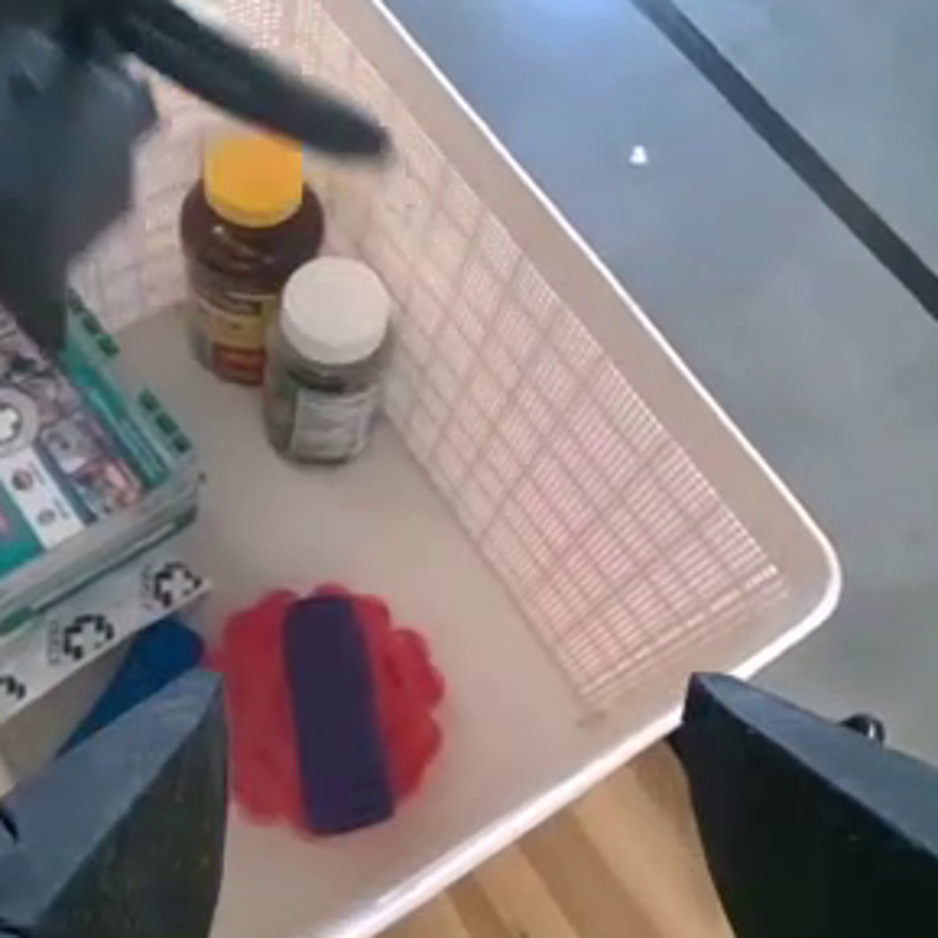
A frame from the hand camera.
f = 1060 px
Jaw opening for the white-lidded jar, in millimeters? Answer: 56
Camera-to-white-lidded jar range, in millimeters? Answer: 503
